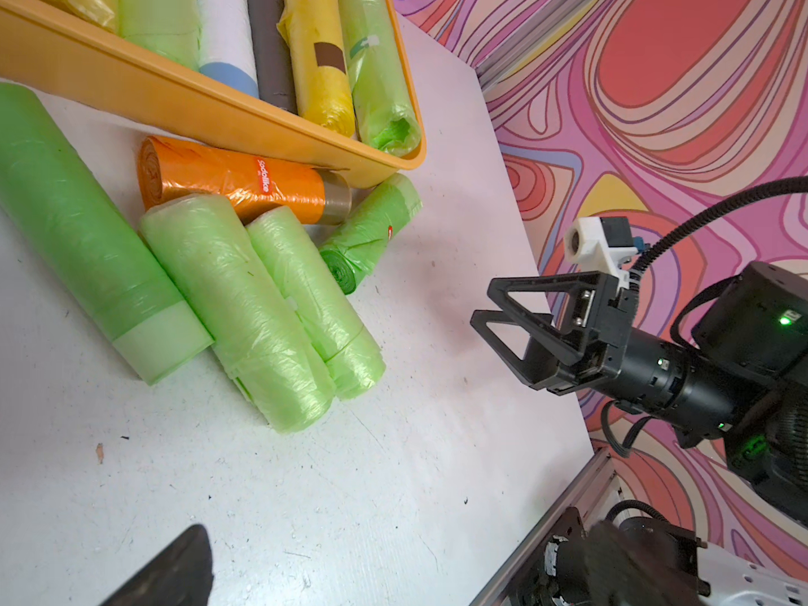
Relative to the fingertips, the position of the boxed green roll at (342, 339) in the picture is higher.
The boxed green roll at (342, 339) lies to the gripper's left.
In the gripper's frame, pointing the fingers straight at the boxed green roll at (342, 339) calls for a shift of 37 millimetres to the left and 38 millimetres down.
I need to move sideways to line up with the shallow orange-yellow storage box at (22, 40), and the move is 176 millimetres to the left.
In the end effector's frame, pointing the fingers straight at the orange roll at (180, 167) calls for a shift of 126 millimetres to the left and 69 millimetres up.
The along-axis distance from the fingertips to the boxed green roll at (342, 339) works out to 176 millimetres.
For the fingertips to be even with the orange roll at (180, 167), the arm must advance 177 millimetres.
